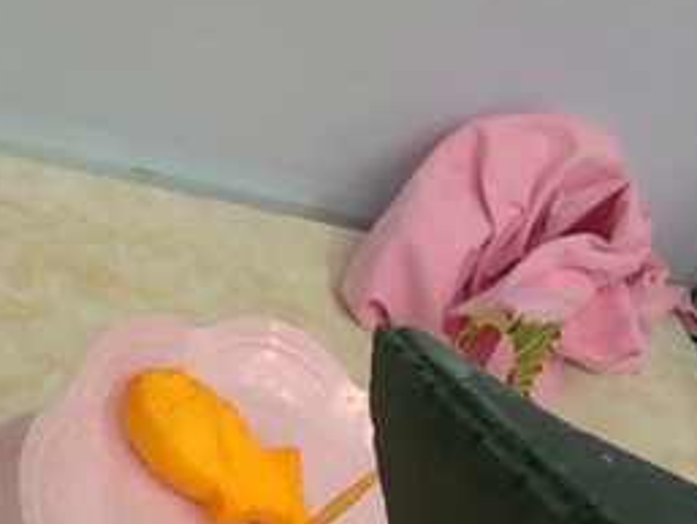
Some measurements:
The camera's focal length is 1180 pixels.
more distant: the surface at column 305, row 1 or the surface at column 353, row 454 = The surface at column 305, row 1.
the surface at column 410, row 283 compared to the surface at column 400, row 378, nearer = The surface at column 400, row 378.
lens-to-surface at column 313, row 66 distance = 75.6 cm.
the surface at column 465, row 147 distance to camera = 80.7 cm.
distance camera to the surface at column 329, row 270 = 78.1 cm.
